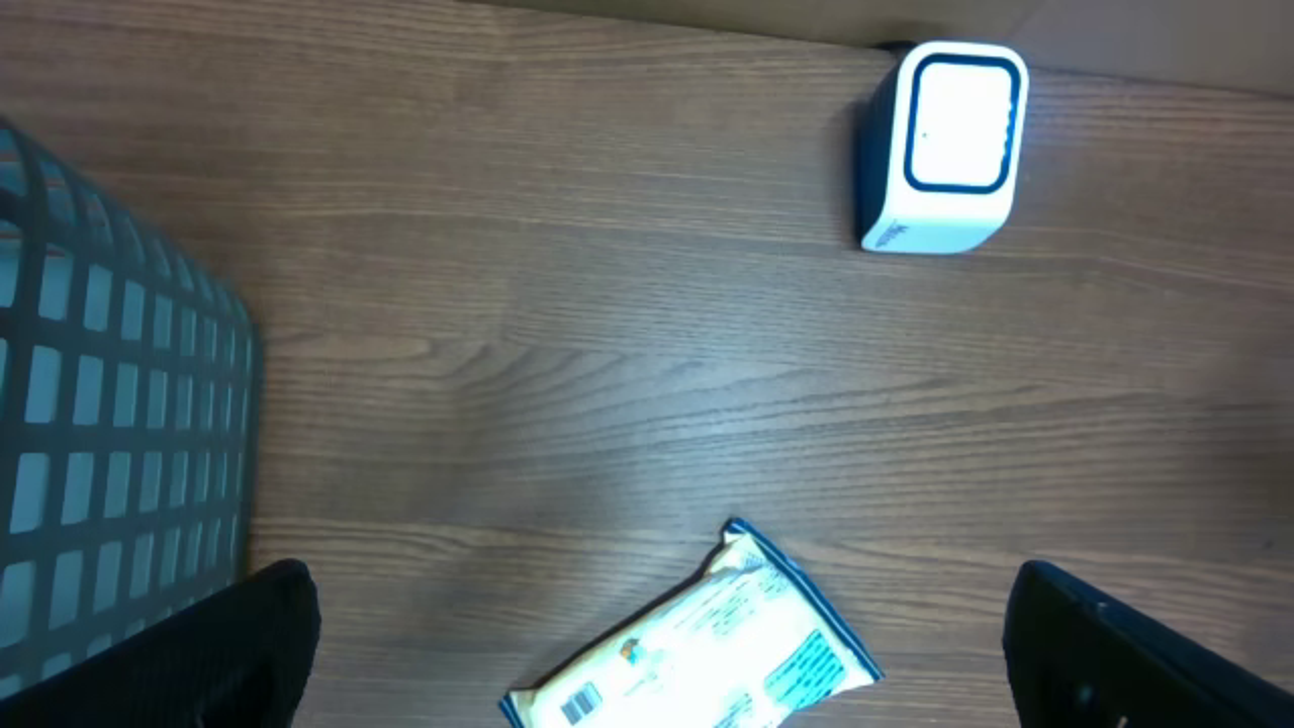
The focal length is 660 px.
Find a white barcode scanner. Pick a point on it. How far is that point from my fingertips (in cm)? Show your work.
Where the fingertips would meet: pixel (644, 598), depth ≈ 9.5 cm
White barcode scanner: pixel (941, 130), depth ≈ 41.8 cm
Ahead = object depth − fingertip depth = 41.8 − 9.5 = 32.3 cm
Right of the fingertips ≈ 18.6 cm
Down from the fingertips ≈ -18.4 cm
Straight-line distance = √(ahead² + right² + down²) = √(32.3² + 18.6² + (-18.4)²) = 41.6 cm
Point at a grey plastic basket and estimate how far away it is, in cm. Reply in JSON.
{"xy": [128, 334], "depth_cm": 26.8}
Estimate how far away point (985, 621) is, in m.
0.460
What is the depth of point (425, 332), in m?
0.447
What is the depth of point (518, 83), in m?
0.476
